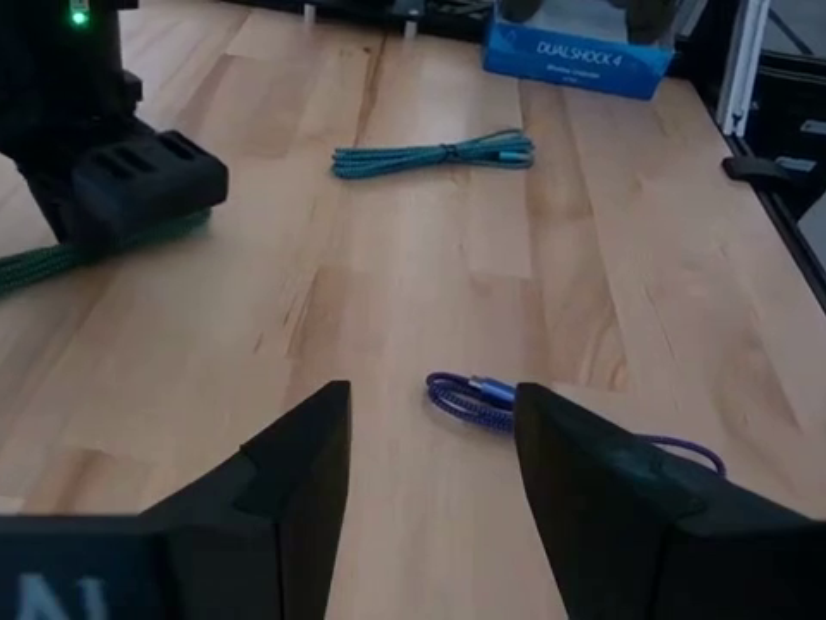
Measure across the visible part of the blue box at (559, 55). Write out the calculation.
True size ≈ 17.6 cm
Opposite edges: (487, 37), (659, 80)
Size in the image = √((659 − 487)² + (80 − 37)²) = 177 px
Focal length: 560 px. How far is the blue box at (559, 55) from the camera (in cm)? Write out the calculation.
Depth = focal length × true size ÷ size in the image = 560 × 17.6 ÷ 177 = 55.7 cm
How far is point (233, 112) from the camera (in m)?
0.452
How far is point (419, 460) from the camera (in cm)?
26.8
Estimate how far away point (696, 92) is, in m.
0.595
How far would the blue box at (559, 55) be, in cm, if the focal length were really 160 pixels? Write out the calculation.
Depth = focal length × true size ÷ size in the image = 160 × 17.6 ÷ 177 = 15.9 cm
